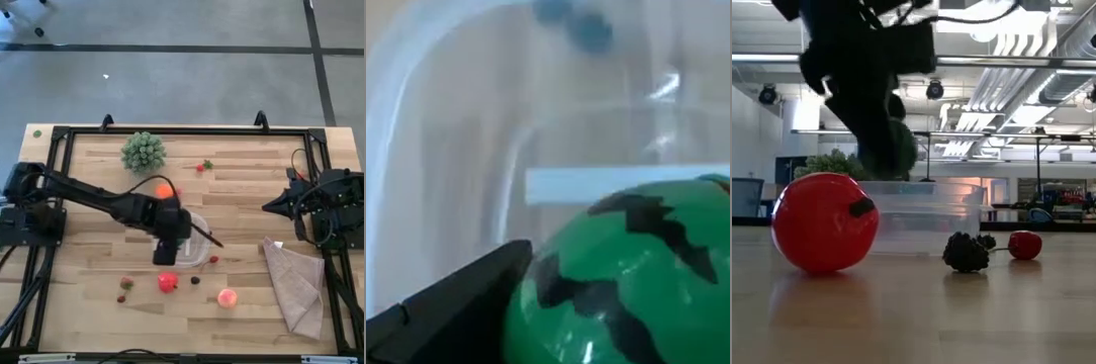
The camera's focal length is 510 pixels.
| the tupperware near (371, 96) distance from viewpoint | 20.3 cm |
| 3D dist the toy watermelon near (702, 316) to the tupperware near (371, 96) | 17.1 cm |
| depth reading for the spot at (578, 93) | 18.6 cm |
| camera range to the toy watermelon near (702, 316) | 6.1 cm |
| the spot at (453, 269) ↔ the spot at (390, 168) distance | 4.4 cm |
